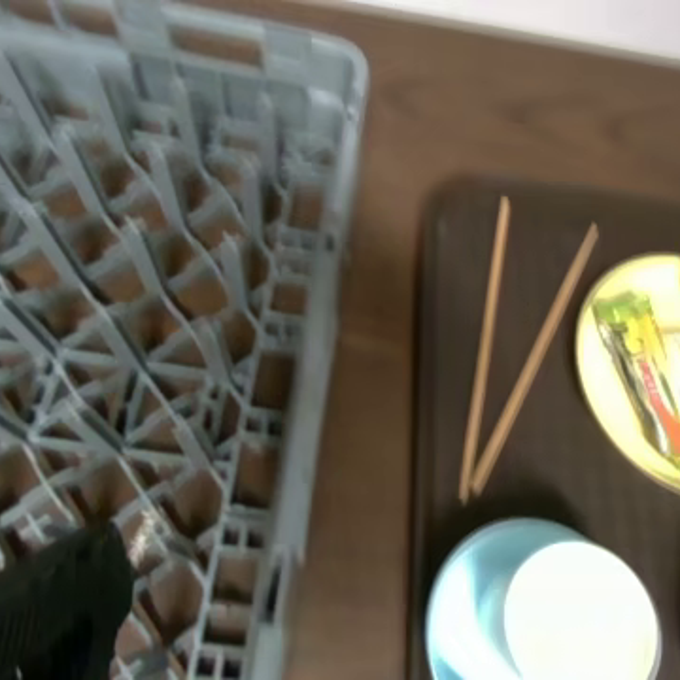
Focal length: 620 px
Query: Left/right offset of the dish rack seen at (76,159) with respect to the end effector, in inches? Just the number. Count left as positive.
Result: 8.7
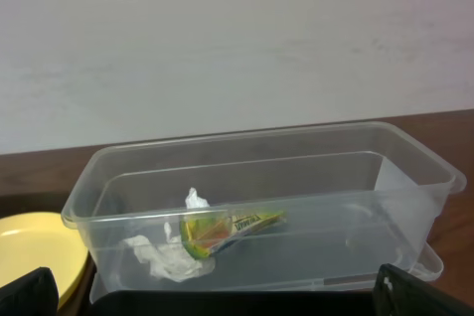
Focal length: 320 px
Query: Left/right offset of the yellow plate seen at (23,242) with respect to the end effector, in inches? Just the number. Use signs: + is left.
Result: 8.8
